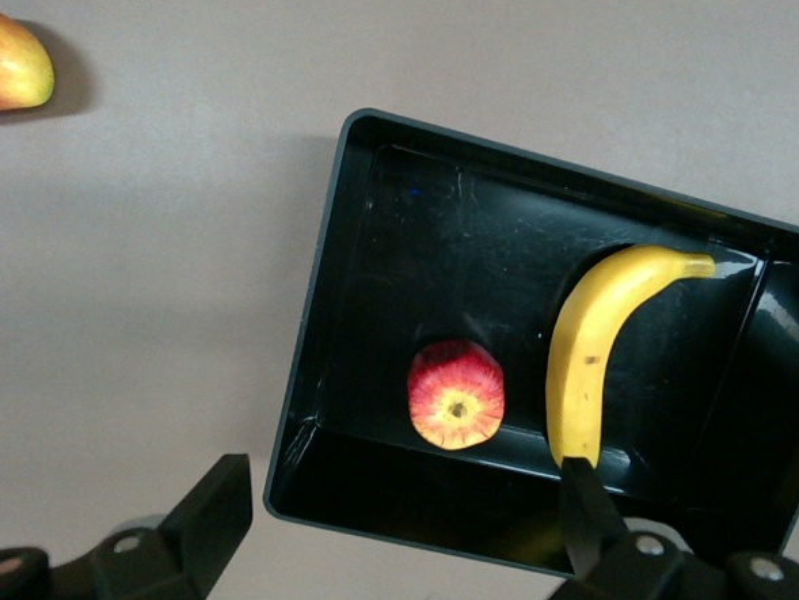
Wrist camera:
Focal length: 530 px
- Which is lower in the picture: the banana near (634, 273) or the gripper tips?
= the gripper tips
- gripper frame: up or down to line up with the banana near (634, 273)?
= up
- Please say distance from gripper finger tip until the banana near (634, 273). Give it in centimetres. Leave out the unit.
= 24.3
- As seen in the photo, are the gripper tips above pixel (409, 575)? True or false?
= true
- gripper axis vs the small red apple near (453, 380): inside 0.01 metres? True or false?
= false
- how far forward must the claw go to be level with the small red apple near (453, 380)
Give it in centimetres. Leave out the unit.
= 16.9
